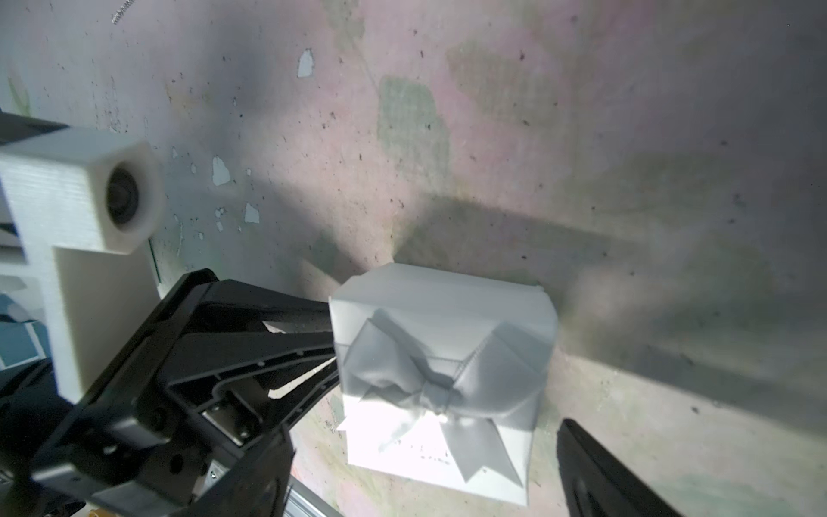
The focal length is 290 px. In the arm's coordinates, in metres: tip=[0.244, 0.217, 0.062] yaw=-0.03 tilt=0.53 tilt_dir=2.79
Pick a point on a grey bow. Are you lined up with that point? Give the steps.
Grey bow: pixel (437, 397)
Going straight down, the gripper lands at: (425, 423)
Gap right in the image ≈ 0.004 m
Gap up in the image ≈ 0.011 m
Image right, in the arm's axes = (cos(yaw), sin(yaw)) = (cos(-0.03), sin(-0.03)) = (1.000, -0.030)
Image up, in the arm's axes = (-sin(yaw), cos(yaw)) = (0.030, 1.000)
Move = gap right * image right + gap up * image up = 0.004 * (1.000, -0.030) + 0.011 * (0.030, 1.000) = (0.004, 0.011) m
Target = tip + move = (0.244, 0.217) + (0.004, 0.011) = (0.248, 0.228) m
Length of the move = sqrt(0.004^2 + 0.011^2) = 0.012 m
Lined up (within 0.02 m)? 0.012 < 0.02, so yes
